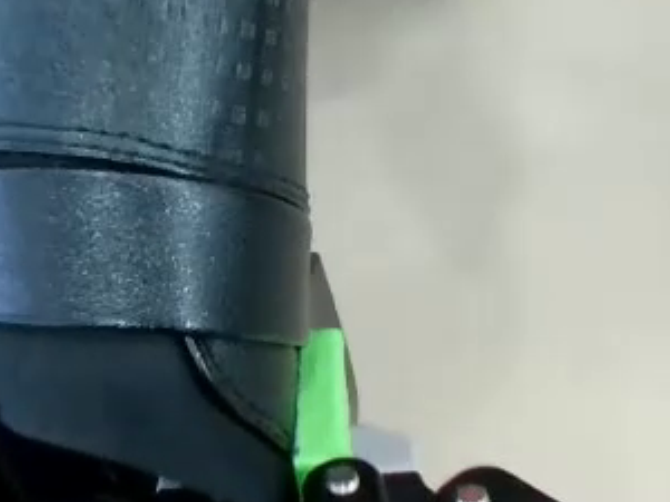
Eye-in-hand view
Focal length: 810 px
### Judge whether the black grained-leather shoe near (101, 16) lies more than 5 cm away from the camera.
Yes.

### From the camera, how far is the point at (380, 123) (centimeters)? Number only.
43.8

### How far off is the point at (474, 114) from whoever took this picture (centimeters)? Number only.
43.6

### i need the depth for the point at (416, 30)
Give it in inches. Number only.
16.8

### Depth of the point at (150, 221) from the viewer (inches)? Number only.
4.0

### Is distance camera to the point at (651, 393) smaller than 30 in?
Yes.

